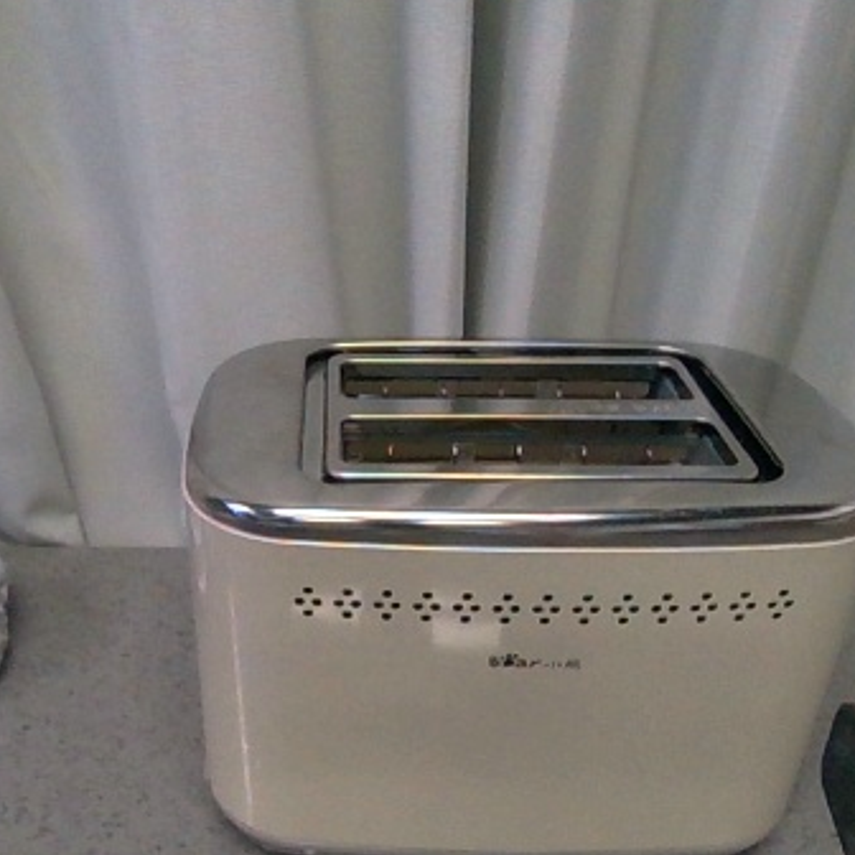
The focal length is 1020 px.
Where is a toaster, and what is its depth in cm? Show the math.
Position in the image: (525, 591)
Edges: (194, 603), (851, 603)
Size in the image = 851 - 194 = 657 px
True size: about 23.0 cm
Distance from the camera = focal length * true size / size in the image = 1020 * 23.0 / 657 = 35.7 cm
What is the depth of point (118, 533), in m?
0.658
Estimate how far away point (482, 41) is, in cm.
51.0
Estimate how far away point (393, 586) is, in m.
0.337
